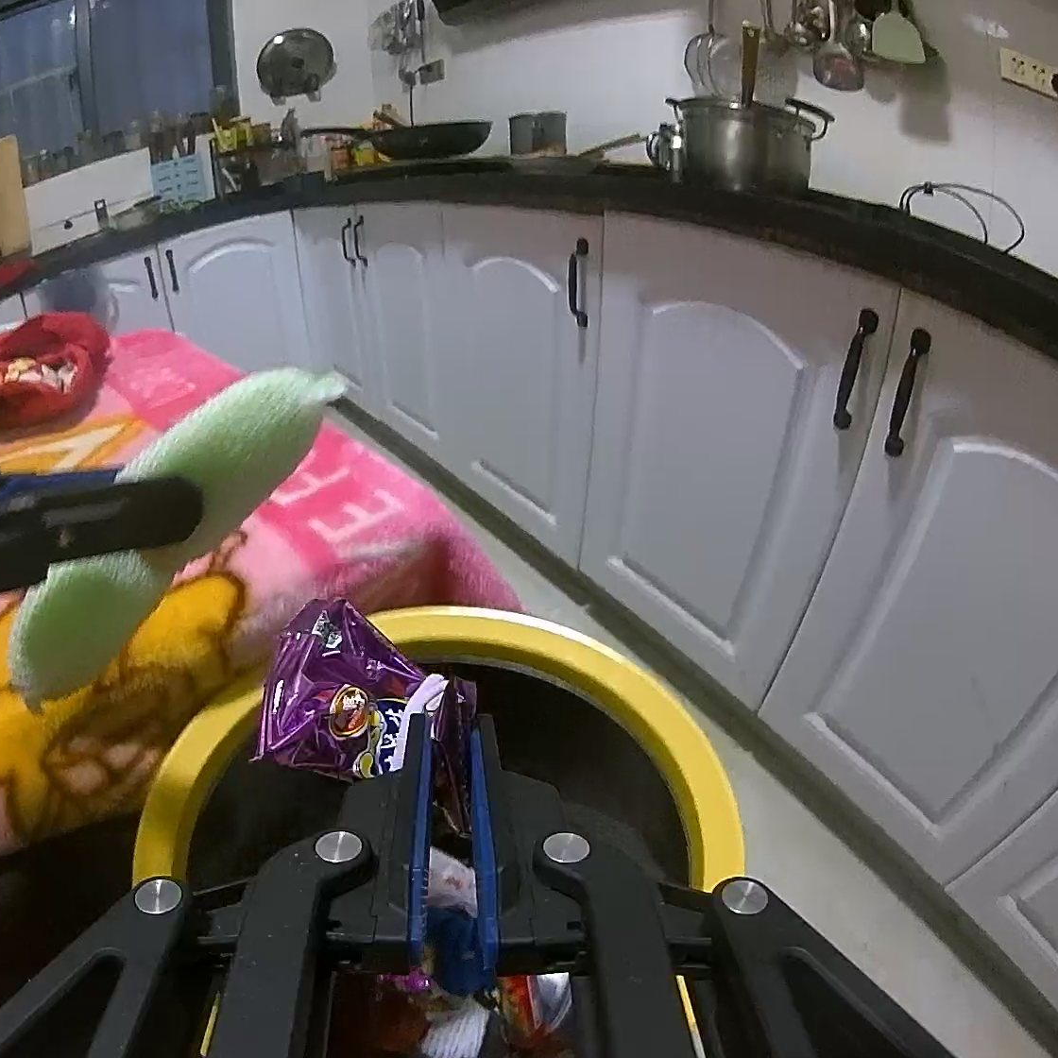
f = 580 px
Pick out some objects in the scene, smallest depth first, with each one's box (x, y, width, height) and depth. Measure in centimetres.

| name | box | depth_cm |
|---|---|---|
| black frying pan | [364, 121, 129, 40] | 110.0 |
| blue plastic basket | [150, 154, 59, 51] | 152.6 |

